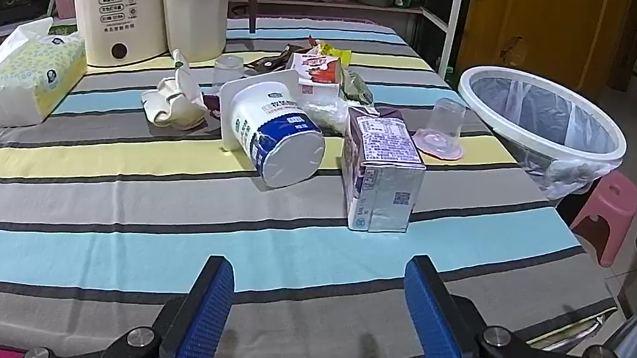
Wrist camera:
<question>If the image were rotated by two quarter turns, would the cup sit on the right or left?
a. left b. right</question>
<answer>a</answer>
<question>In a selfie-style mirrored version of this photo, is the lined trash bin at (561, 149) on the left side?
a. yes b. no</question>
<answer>a</answer>
